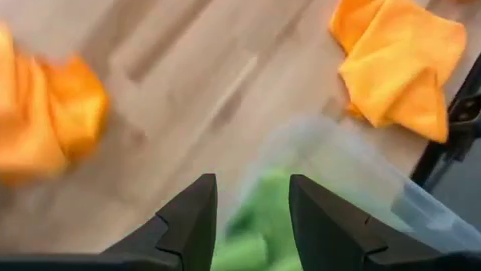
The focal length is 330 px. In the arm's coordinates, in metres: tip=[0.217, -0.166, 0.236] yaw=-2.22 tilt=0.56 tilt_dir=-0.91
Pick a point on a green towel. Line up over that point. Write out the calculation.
Green towel: at (245, 252)
Where the gripper would land: (202, 195)
Error right in the image ≈ 0.042 m
Error up in the image ≈ -0.057 m
Image right, in the arm's axes = (cos(yaw), sin(yaw)) = (cos(-2.22), sin(-2.22)) = (-0.605, -0.797)
Image up, in the arm's axes = (-sin(yaw), cos(yaw)) = (0.797, -0.605)
Move = error right * image right + error up * image up = 0.042 * (-0.605, -0.797) + (-0.057) * (0.797, -0.605) = (-0.071, 0.001) m
New position = tip + move = (0.217, -0.166) + (-0.071, 0.001) = (0.146, -0.165) m
Length of the move = sqrt((-0.071)^2 + 0.001^2) = 0.071 m
Lined up already (within 0.02 m)? 0.071 >= 0.02, so no
